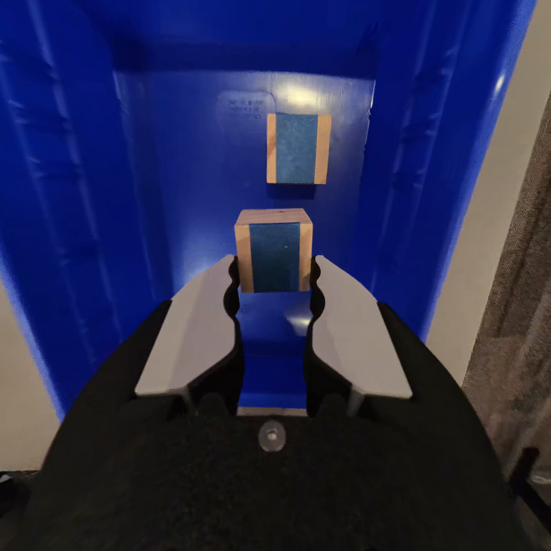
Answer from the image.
Input: Camera distance of the point at (400, 276)? (Unit: centimeters)
Output: 13.3 cm
Input: Give an estimate of the distance between the point at (63, 271) and the point at (458, 267). (Unit: centimeters)
Output: 30.2 cm
Input: If I'm looking through this camera, how far away is the point at (362, 177)? (Unit: centimeters)
Output: 18.1 cm
Input: Check whether the distance from the camera to the point at (492, 356) is below 220 cm. Return a boolean.
Output: true
Input: What's the z-distance of the point at (434, 114) from the camera? (Unit: centimeters)
Output: 10.7 cm
Input: So how far is the point at (400, 276) from the point at (362, 177)? (Unit: centimeters)
Output: 9.1 cm
Input: Find the depth of the point at (514, 4). (Unit: centimeters)
Output: 7.6 cm
